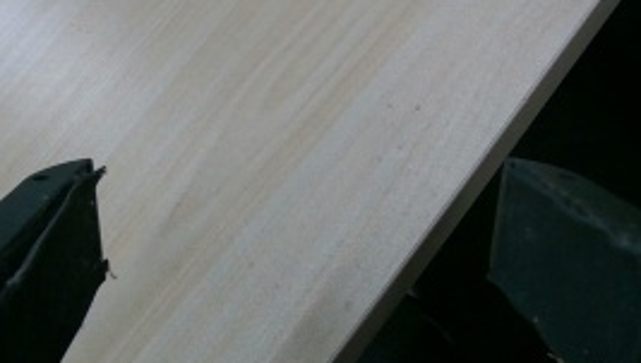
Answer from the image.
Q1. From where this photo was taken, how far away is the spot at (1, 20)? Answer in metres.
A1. 0.247

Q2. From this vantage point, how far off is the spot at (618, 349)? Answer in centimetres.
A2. 7.6

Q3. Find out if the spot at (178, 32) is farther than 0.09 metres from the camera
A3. Yes

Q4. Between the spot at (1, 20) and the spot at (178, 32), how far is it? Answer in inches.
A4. 4.8

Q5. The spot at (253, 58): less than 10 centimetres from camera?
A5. No

